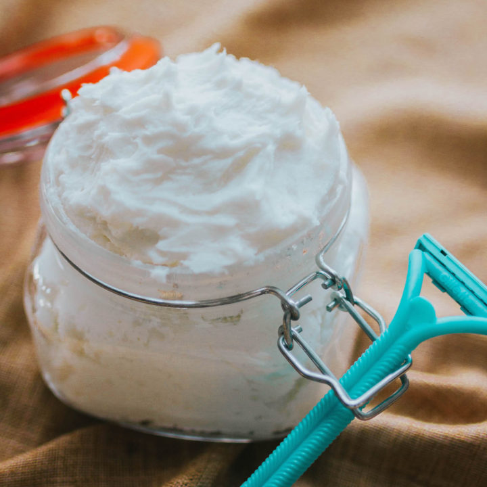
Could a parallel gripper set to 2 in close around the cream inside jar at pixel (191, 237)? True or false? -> false
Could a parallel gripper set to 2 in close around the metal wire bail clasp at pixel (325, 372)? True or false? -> true
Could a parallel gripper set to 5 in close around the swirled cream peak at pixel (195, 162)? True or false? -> true
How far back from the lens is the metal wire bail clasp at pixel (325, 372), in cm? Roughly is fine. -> 25
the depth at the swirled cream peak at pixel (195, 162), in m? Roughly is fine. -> 0.26
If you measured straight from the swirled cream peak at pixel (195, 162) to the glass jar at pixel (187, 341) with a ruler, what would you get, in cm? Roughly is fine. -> 5
